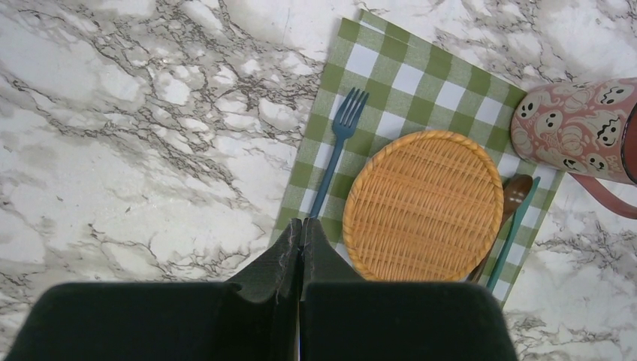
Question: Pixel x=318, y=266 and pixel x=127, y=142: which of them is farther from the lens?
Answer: Pixel x=127, y=142.

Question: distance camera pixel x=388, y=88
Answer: Roughly 0.316 m.

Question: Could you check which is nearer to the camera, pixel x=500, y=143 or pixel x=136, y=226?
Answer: Pixel x=136, y=226.

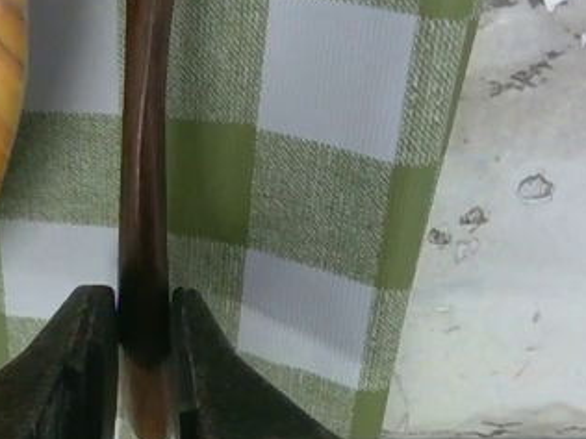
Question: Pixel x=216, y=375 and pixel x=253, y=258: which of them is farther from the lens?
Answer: Pixel x=253, y=258.

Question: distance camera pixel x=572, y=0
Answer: Roughly 0.136 m.

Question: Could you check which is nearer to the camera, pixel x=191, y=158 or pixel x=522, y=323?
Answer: Pixel x=191, y=158.

